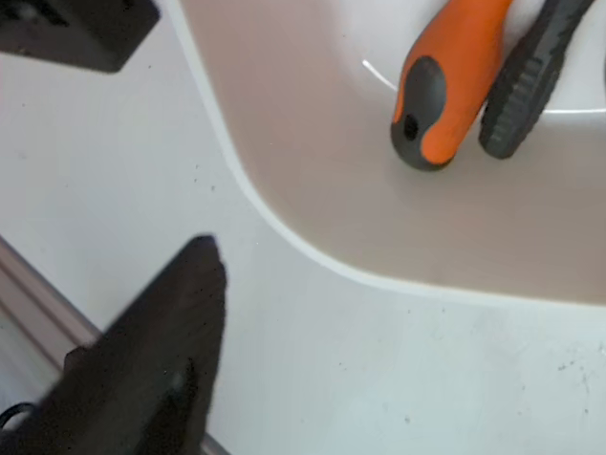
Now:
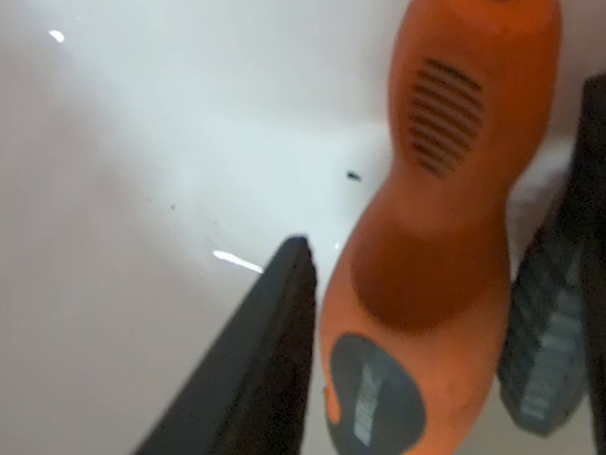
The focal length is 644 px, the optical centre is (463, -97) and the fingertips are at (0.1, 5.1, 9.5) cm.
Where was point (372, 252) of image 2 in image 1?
[440, 18]
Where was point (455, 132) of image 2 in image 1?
out of view
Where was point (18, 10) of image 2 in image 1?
out of view
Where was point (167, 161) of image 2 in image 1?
[348, 7]
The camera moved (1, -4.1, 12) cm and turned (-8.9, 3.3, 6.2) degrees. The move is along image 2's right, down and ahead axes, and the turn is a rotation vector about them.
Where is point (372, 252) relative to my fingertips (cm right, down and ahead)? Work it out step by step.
Match in image 1: (440, 18)
Lens distortion: small
Corrected for the turn = (440, 18) rotated by (8.9, -3.3, -6.2) degrees = (410, -79)
Shift in y = -79 - 252 = -331 px
Pixels from centre = -79 - (-97) = 18 px
Depth = (focal length * move down - pixels from centre * move ahead) / shift = (644 * (-4.1) - 18 * 12) / (-331) = (-2640.4 - 216) / (-331) = -2856.4 / (-331) = 8.6 cm
Right of the camera ~ -1.2 cm
Down from the camera ~ 4.4 cm
From the fingertips = (right, down, depth) - fingertips = (-1.2, 4.4, 8.6) - (0.1, 5.1, 9.5) = (-1.3, -0.7, -0.9) cm
Between the fingers? maybe
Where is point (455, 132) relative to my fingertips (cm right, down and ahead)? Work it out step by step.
Match in image 1: out of view, so can't triangulate
Depth ~ 8.5 cm
Right of the camera ~ -0.1 cm
Down from the camera ~ 2.8 cm
From the fingertips = (right, down, depth) - fingertips = (-0.1, 2.8, 8.5) - (0.1, 5.1, 9.5) = (-0.2, -2.3, -1.0) cm
Between the fingers? no
